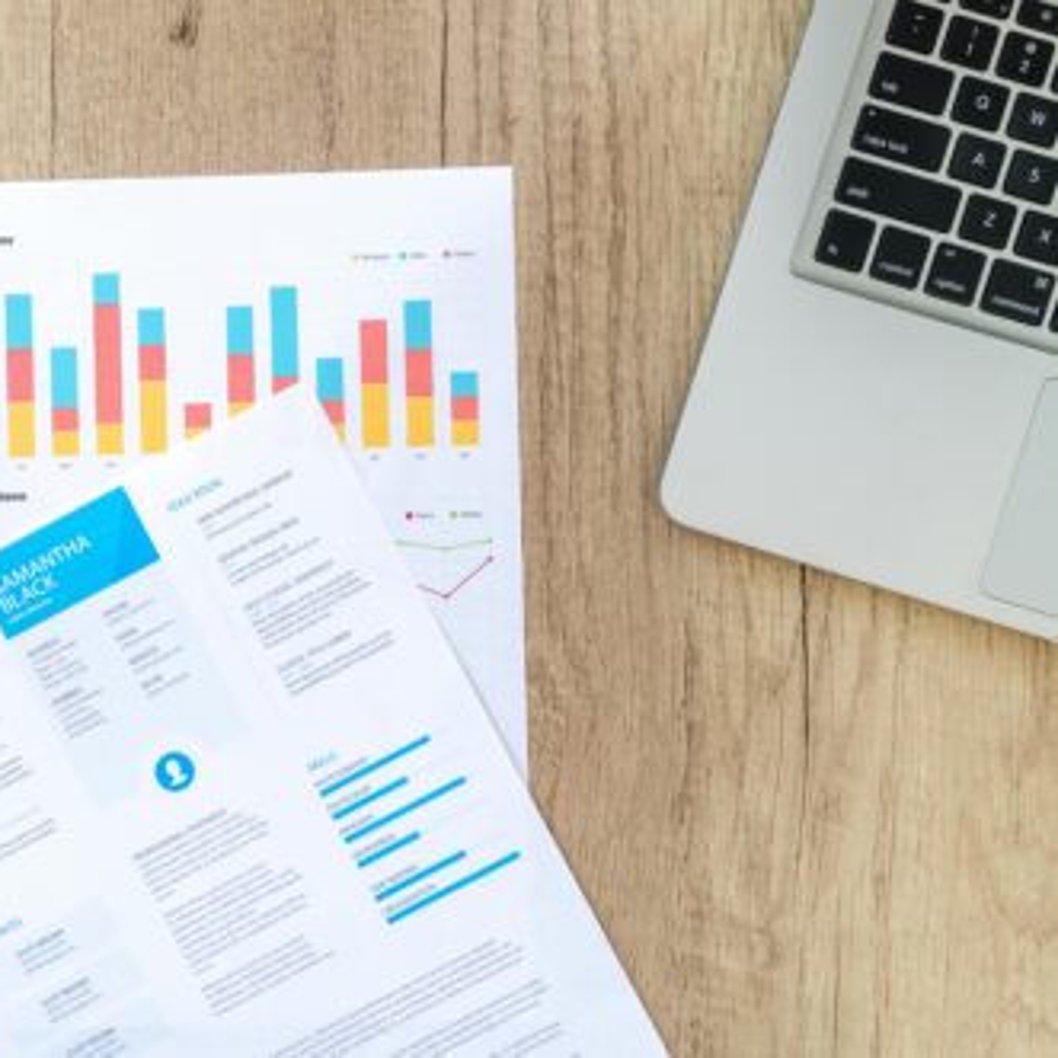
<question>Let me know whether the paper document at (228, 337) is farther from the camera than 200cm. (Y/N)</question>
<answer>N</answer>
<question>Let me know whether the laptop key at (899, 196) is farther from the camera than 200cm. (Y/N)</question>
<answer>N</answer>
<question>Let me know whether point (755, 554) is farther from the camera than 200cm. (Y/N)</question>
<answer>N</answer>
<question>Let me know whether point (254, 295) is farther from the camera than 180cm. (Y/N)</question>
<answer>N</answer>
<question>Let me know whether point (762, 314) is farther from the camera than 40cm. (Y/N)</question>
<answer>Y</answer>
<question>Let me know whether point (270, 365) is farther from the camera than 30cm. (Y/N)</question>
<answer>Y</answer>
